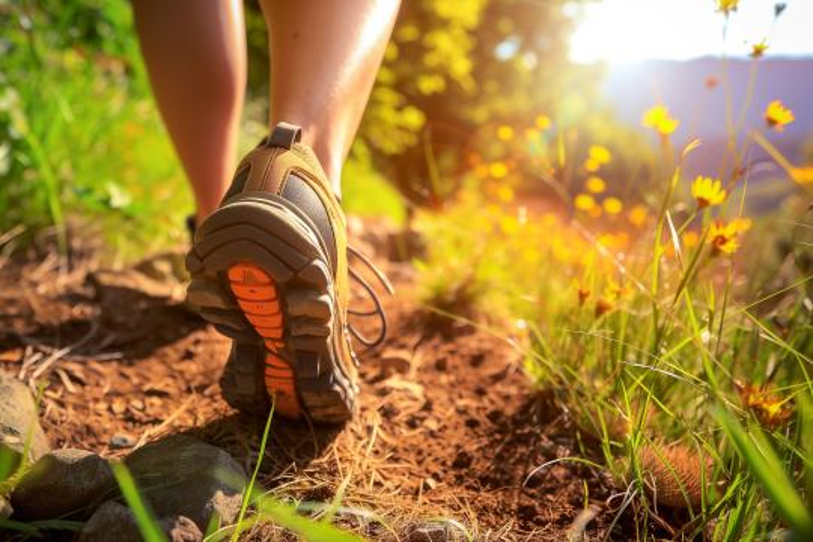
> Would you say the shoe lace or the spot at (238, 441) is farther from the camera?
The shoe lace.
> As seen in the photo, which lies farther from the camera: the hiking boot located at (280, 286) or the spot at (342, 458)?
The spot at (342, 458).
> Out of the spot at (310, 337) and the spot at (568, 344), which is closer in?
The spot at (310, 337).
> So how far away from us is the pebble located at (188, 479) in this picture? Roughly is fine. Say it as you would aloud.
Twenty-three inches.
